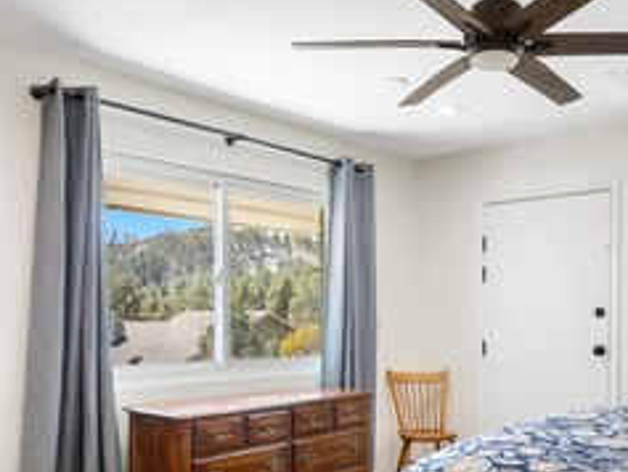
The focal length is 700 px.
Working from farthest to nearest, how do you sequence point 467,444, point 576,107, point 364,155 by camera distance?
point 364,155
point 576,107
point 467,444

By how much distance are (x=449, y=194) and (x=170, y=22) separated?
2.66 meters

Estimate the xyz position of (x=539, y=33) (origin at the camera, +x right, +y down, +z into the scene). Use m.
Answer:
(0.70, -0.61, 2.13)

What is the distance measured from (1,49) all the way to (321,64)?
4.58 ft

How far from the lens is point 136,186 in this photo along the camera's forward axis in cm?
380

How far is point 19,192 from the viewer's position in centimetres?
333

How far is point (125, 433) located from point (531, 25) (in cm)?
262

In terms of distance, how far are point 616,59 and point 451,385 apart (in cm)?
264

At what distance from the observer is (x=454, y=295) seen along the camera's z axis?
16.4 feet

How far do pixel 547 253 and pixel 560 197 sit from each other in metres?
0.37

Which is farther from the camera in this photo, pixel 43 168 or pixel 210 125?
pixel 210 125

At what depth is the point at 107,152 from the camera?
144 inches

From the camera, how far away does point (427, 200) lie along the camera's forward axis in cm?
523

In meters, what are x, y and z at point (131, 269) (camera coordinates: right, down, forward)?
(-0.91, 0.19, 3.74)

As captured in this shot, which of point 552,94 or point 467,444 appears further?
point 552,94

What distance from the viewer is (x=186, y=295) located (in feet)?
13.0

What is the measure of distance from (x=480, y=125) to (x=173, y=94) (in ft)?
5.98

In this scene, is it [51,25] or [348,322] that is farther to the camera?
[348,322]

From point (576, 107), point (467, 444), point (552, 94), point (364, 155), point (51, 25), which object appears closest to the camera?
point (467, 444)

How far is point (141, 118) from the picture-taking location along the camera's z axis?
376 cm

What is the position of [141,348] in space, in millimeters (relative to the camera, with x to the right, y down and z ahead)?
(-869, 604, 3747)

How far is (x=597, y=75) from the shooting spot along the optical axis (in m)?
3.37

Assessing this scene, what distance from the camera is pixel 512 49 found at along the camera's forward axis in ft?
7.12
